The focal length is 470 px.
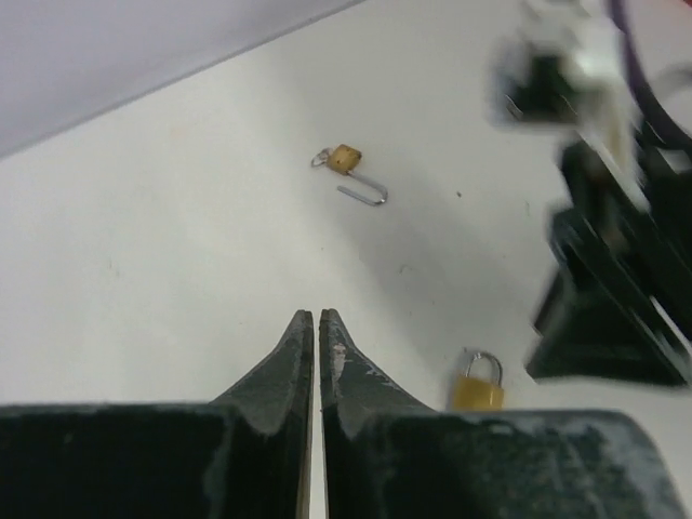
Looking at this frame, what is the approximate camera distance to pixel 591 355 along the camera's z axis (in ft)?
0.755

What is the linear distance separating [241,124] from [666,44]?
1.638 ft

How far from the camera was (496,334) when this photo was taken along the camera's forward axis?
1.336 ft

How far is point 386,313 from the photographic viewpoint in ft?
1.402

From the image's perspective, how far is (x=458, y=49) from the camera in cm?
58.5

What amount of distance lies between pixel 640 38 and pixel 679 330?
0.499 metres

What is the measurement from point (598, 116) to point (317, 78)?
46.8 centimetres

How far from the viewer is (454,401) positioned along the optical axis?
1.245 feet

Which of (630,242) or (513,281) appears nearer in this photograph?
(630,242)

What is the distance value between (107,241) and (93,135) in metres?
0.178

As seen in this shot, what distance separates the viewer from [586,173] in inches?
7.70

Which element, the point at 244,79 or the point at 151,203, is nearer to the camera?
the point at 151,203

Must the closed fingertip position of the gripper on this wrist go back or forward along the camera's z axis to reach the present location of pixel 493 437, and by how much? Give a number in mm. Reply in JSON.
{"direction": "back", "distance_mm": 116}

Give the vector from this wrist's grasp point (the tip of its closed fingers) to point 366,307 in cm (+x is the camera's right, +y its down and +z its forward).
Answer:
(2.7, 2.5, 28.4)

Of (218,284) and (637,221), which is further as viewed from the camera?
(218,284)

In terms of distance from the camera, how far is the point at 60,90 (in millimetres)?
588

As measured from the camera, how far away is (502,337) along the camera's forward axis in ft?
1.329

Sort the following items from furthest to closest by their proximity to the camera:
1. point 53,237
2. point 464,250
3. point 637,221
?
point 53,237
point 464,250
point 637,221

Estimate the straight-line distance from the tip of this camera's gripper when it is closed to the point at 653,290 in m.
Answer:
0.139

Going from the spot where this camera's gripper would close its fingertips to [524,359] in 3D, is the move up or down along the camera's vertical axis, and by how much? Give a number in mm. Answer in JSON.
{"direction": "down", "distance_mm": 64}

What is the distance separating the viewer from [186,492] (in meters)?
0.030

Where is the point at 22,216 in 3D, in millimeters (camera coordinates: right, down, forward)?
(-387, -51, 535)

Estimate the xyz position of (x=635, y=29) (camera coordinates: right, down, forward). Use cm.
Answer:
(34.0, -27.1, 56.4)

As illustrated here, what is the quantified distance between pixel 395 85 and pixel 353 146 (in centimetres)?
10.4

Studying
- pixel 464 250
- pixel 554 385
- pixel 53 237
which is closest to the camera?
pixel 554 385

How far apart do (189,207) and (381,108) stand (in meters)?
0.248

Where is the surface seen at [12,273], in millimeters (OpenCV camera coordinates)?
(-370, 15, 496)
